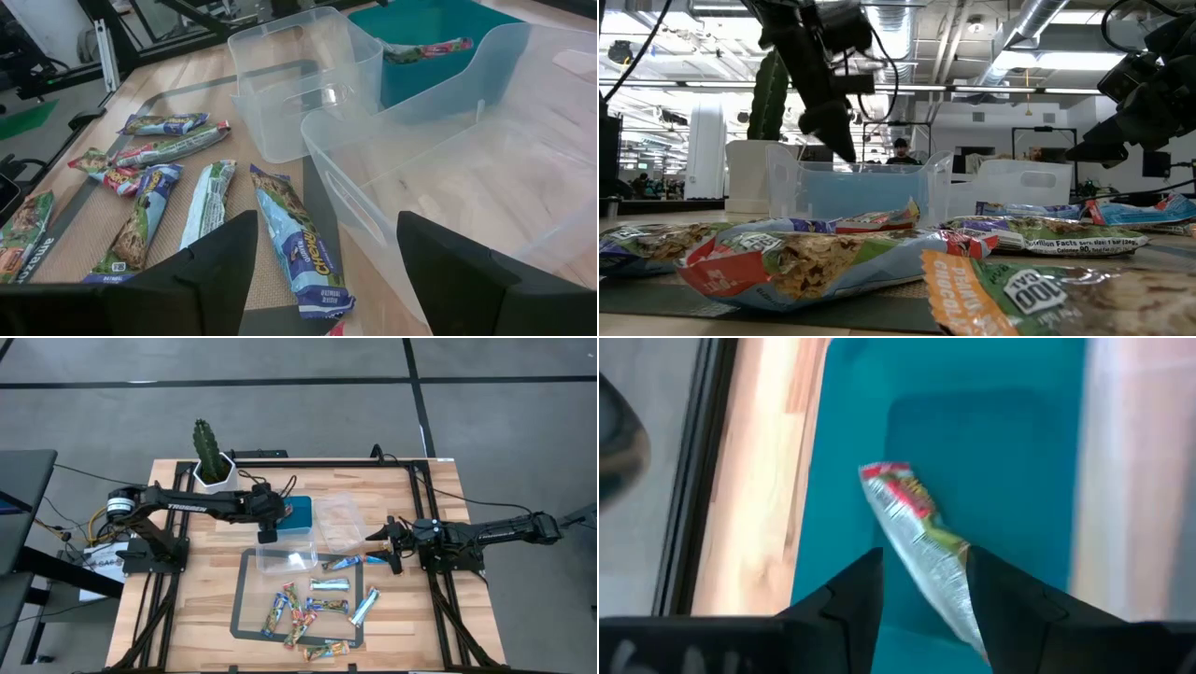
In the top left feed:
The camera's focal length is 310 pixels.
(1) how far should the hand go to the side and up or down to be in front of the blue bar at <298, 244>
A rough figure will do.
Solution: Left 0.01 m, down 0.06 m
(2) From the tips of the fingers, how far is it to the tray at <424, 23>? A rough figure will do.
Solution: 0.40 m
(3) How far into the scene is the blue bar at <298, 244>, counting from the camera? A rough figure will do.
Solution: 0.19 m
